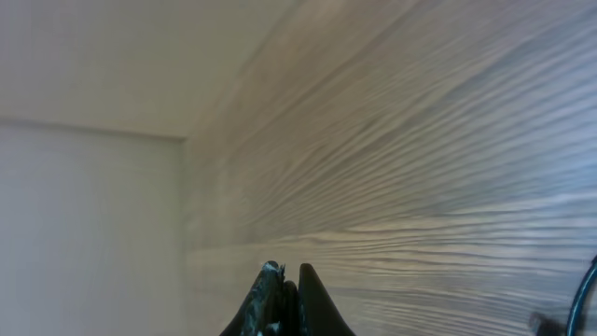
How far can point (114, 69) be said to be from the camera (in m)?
0.654

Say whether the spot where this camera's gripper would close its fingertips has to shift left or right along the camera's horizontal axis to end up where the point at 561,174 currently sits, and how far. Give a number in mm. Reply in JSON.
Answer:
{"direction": "right", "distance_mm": 189}

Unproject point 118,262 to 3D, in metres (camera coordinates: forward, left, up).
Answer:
(0.899, 0.530, -0.288)

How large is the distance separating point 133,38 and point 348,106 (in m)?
0.443

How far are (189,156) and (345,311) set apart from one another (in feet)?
2.486

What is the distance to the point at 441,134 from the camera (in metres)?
0.288

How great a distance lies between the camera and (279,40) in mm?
545

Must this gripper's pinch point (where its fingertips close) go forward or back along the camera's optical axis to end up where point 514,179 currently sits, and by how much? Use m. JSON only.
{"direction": "forward", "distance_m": 0.143}

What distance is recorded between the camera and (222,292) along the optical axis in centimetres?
71.5

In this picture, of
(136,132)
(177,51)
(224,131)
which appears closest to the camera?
(177,51)

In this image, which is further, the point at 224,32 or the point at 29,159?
the point at 29,159

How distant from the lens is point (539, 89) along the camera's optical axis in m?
0.226

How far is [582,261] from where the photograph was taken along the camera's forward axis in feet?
0.668

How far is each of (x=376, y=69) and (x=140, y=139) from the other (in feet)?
2.960

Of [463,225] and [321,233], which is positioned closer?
[463,225]

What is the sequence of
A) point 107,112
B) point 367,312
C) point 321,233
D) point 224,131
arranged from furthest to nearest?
point 107,112, point 224,131, point 321,233, point 367,312

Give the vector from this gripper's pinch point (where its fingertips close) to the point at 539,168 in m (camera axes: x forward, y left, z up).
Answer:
(0.130, -0.182, 0.033)

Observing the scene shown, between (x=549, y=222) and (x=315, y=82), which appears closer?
(x=549, y=222)

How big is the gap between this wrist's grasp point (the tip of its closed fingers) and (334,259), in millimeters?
325

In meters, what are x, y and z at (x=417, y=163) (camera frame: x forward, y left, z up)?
(0.309, -0.124, 0.003)

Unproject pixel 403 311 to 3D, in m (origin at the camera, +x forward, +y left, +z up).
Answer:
(0.314, -0.112, -0.151)

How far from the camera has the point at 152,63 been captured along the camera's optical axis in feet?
2.102

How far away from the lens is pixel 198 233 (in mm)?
878

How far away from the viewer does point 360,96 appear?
1.236ft

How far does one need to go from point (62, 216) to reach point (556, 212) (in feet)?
3.542

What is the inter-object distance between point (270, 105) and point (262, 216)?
0.678ft

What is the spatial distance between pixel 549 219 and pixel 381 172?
157 millimetres
